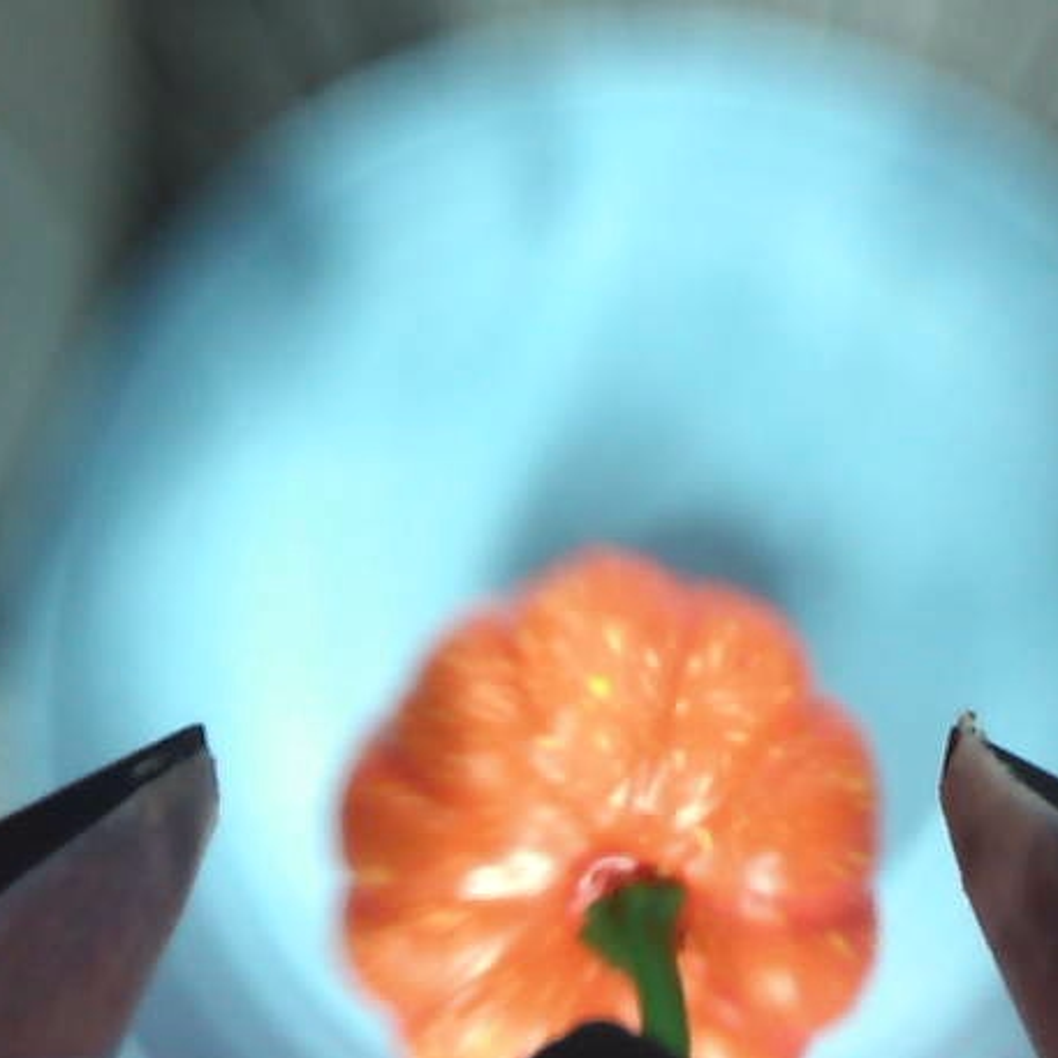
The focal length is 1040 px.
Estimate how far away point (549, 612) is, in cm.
13.8
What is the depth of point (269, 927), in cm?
19.3
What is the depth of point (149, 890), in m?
0.112
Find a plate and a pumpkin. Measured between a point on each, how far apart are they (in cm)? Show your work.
Plate: at (751, 415), depth ~ 18.8 cm
Pumpkin: at (610, 825), depth ~ 13.4 cm
Offset in the image plane ~ 6.5 cm
Depth offset = 18.8 - 13.4 = 5.4 cm
Straight-line distance = sqrt(offset in the image plane**2 + depth offset**2) = sqrt(6.5**2 + 5.4**2) = 8.5 cm
